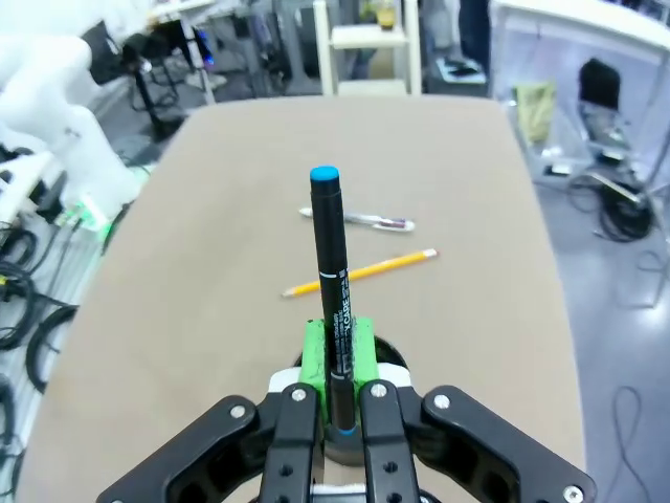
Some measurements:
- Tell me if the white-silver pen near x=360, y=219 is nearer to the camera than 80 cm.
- yep
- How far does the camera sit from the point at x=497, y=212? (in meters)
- 0.476 m
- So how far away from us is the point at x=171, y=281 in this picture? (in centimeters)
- 51.9 cm
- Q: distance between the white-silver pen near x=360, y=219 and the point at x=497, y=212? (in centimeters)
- 18.9 cm
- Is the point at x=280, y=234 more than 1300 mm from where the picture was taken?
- nope
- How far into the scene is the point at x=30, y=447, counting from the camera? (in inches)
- 13.8 in
